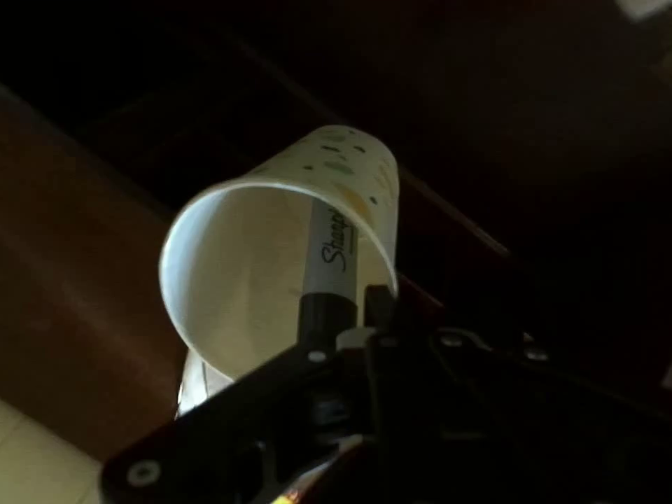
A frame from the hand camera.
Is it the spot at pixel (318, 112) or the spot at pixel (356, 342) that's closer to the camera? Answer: the spot at pixel (356, 342)
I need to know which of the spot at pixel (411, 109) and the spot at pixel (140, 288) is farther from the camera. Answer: the spot at pixel (411, 109)
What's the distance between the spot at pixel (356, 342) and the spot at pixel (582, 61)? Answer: 392 mm
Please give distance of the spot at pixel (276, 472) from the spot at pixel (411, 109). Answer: 422 mm
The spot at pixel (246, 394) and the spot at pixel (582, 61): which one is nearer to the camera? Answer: the spot at pixel (246, 394)
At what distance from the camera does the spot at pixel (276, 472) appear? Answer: 109 mm
